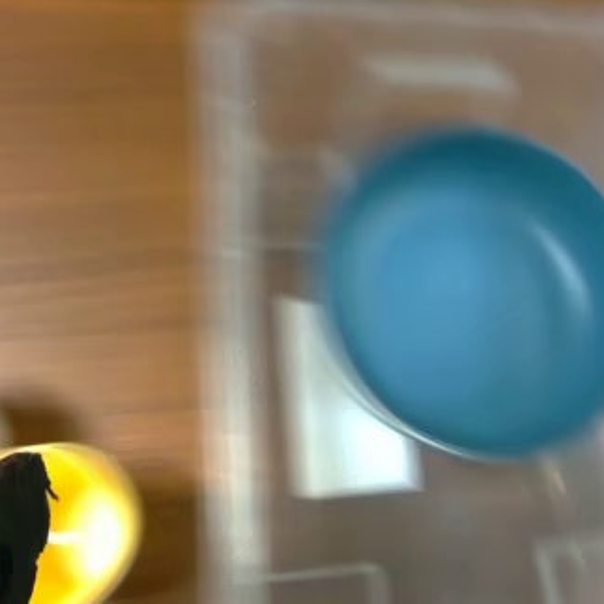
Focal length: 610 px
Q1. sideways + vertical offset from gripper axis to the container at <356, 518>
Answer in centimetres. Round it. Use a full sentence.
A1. The in-plane displacement from the gripper axis to the container at <356, 518> amounts to 1 centimetre right and 22 centimetres down.

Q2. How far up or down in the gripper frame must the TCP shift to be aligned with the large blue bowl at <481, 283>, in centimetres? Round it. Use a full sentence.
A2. The TCP, moving up or down in the tool frame to center on the large blue bowl at <481, 283>, needs to go 11 centimetres down.

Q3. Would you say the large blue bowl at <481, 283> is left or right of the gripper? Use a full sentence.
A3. From the hand's current position, the large blue bowl at <481, 283> is to the right.

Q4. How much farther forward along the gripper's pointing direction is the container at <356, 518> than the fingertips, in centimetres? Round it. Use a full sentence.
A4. The forward offset of the container at <356, 518> from the gripper's fingertips along the gripper's axis is 18 centimetres.

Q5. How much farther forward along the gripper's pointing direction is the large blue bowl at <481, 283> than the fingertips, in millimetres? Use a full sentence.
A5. To be level with the large blue bowl at <481, 283>, the gripper must still advance 283 millimetres.

